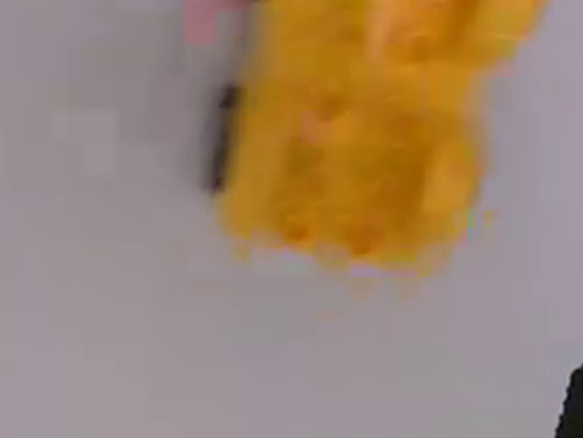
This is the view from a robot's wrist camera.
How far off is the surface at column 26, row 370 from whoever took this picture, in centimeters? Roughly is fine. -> The camera is 23cm from the surface at column 26, row 370.
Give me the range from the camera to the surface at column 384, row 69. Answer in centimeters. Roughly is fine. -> Approximately 17cm.
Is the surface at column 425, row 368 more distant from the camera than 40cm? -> nope
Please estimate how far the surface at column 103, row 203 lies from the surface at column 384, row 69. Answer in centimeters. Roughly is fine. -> About 8cm.
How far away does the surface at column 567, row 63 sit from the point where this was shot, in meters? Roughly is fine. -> Around 0.20m.
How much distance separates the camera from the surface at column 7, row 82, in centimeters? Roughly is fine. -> Around 19cm.
